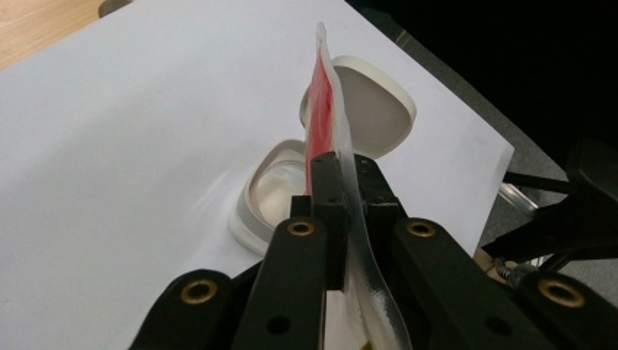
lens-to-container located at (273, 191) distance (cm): 28.5
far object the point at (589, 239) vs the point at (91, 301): point at (589, 239)
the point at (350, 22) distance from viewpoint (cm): 45.5
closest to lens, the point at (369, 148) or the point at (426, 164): point at (369, 148)
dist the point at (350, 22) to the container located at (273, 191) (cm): 30.4
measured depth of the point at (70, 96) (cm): 30.0
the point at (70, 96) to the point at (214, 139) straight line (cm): 13.8
